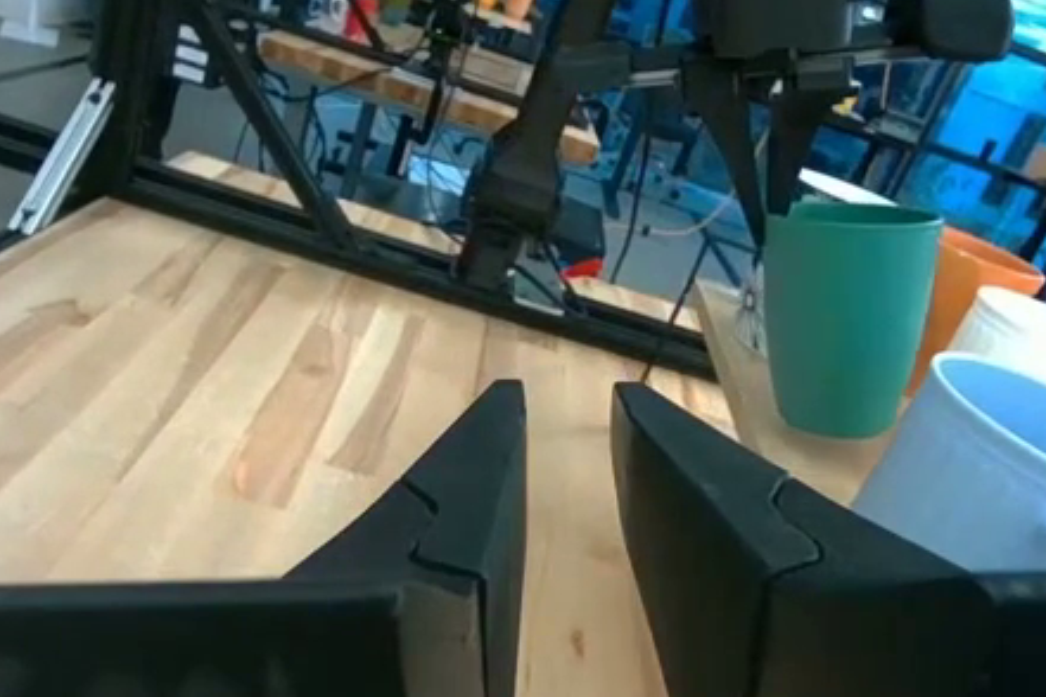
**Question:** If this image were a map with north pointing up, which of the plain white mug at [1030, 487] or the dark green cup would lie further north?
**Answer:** the dark green cup

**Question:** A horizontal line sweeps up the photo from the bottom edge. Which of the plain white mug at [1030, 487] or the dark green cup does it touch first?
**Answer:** the plain white mug

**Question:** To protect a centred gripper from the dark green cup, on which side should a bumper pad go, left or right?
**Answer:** right

